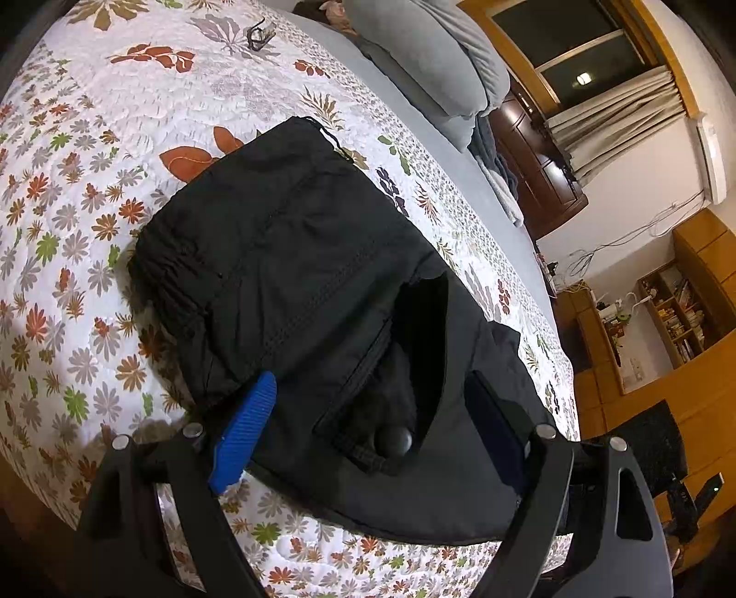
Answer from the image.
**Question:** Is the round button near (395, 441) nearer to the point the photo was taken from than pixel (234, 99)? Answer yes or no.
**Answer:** Yes.

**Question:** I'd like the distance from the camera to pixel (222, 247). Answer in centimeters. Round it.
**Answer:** It's about 9 centimeters away.

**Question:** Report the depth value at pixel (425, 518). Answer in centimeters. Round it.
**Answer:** Roughly 12 centimeters from the viewpoint.

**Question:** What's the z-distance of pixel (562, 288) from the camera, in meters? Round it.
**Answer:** 2.16 meters.

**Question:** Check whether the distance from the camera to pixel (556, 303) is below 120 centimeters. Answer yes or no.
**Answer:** No.

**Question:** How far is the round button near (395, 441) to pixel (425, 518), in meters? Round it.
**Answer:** It's about 0.06 meters.

